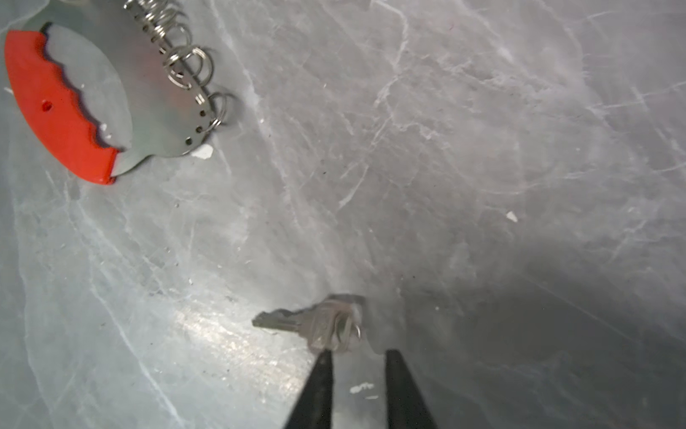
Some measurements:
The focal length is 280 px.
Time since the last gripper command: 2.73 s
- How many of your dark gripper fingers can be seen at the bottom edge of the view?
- Two
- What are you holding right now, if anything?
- I'm not holding anything.
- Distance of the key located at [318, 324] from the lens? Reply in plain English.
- The key located at [318, 324] sits 14.7cm from the camera.
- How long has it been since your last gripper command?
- 2.73 s
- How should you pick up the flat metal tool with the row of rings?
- Grip it by its red handle and keep the loose rings from snagging.
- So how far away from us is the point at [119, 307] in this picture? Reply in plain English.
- The image puts the point at [119, 307] at a depth of 15.8cm.
